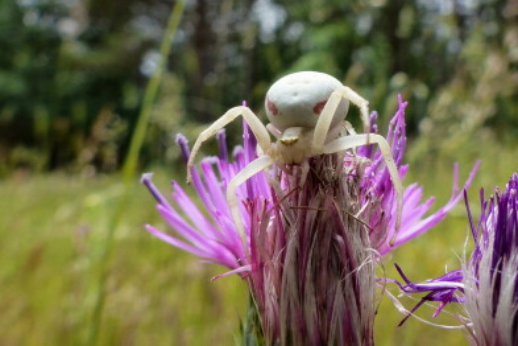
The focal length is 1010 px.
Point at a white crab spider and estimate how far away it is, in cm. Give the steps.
Location: (301, 132)
Endpoints: (190, 153), (367, 119)
Apparent size = sqrt((367 - 190)^2 + (153 - 119)^2) = 180 px
Physical size ≈ 1.4 cm
Depth = focal length * physical size / apparent size = 1010 * 1.4 / 180 = 7.9 cm
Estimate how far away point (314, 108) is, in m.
0.08
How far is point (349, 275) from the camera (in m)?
0.08
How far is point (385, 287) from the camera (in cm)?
8.7
